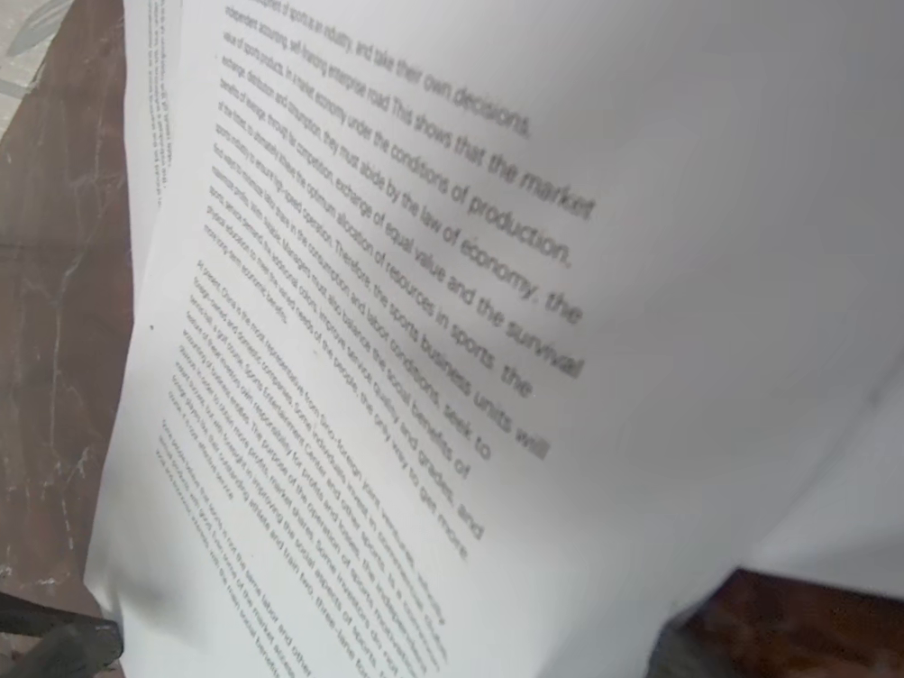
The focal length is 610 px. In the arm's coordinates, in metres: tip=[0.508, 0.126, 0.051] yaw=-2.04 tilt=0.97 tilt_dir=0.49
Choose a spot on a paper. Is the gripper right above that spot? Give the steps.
Paper: pixel (610, 137)
Going straight down, the gripper lands at: (507, 588)
Error right in the image ~ 0.022 m
Error up in the image ~ 0.077 m
Image right, in the arm's axes = (cos(yaw), sin(yaw)) = (cos(-2.04), sin(-2.04)) = (-0.452, -0.892)
Image up, in the arm's axes = (-sin(yaw), cos(yaw)) = (0.892, -0.452)
Move = error right * image right + error up * image up = 0.022 * (-0.452, -0.892) + 0.077 * (0.892, -0.452) = (0.059, -0.054) m
Goal = tip + move = (0.508, 0.126) + (0.059, -0.054) = (0.567, 0.072) m
Distance to move = sqrt(0.059**2 + (-0.054)**2) = 0.080 m
Lined up (within 0.02 m)? 0.080 >= 0.02, so no
